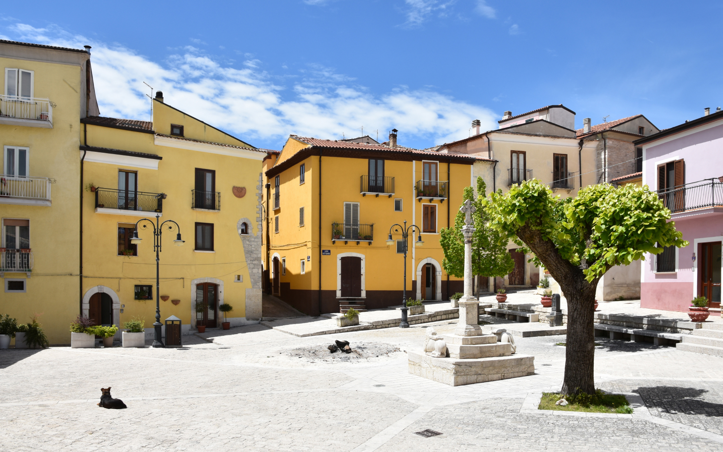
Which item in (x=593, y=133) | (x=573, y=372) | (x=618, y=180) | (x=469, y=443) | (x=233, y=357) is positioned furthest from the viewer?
(x=593, y=133)

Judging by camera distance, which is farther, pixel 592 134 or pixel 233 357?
pixel 592 134

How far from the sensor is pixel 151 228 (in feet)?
81.1

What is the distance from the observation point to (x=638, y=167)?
117 feet

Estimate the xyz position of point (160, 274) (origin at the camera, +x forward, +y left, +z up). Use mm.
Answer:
(24609, 9476, -2292)

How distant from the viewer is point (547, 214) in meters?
9.62

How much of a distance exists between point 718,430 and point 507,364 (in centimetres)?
468

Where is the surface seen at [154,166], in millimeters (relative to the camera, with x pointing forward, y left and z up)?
(24859, 9852, 2832)

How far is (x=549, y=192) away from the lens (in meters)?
10.0

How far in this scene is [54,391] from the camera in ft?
36.5

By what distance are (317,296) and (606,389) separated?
20.1 m

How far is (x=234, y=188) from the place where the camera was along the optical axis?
27.3 meters

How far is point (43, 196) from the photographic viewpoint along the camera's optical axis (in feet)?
72.7

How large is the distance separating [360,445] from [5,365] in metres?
12.0

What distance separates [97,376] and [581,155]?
32.2m

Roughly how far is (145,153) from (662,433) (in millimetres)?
23460

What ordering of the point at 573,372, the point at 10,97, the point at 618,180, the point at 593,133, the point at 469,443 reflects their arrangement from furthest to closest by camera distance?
the point at 593,133 > the point at 618,180 > the point at 10,97 > the point at 573,372 > the point at 469,443

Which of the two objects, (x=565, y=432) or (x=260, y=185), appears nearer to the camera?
(x=565, y=432)

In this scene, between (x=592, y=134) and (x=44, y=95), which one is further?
(x=592, y=134)

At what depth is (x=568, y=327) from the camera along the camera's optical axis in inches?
390

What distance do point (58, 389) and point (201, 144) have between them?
16.8 m

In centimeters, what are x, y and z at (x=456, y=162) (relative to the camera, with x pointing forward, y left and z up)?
(3244, -589, 392)

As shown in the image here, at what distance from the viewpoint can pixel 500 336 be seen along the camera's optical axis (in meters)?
13.0
